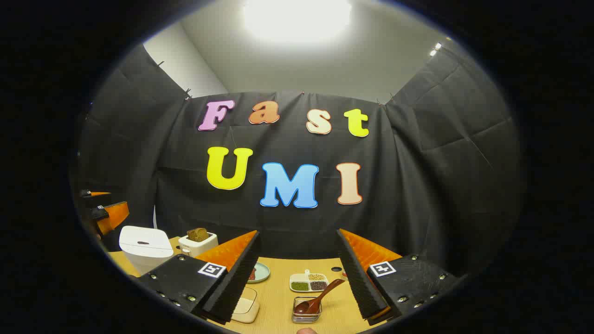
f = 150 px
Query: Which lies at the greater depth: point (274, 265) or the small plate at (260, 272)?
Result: Point (274, 265).
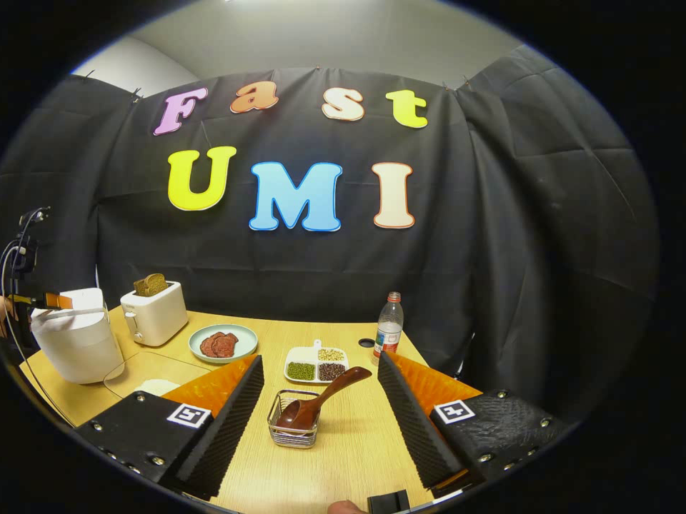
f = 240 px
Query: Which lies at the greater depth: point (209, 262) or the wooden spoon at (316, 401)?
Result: Point (209, 262).
